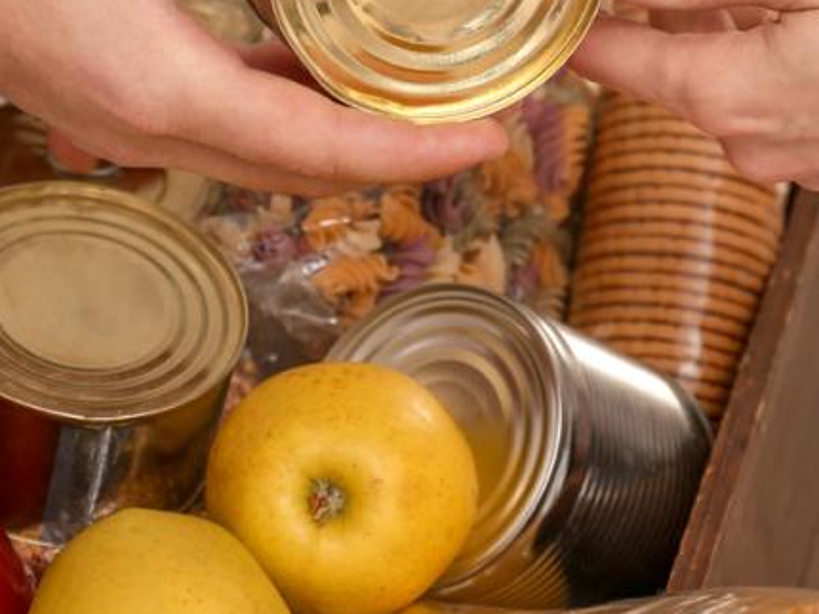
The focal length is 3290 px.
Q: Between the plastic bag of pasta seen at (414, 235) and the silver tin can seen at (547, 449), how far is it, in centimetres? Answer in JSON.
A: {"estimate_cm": 11.3}
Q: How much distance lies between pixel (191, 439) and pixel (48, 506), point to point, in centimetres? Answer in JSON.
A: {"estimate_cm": 4.1}
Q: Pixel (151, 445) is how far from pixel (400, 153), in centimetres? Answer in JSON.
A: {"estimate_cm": 10.1}
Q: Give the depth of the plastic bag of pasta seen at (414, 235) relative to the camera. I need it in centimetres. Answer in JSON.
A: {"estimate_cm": 95.6}
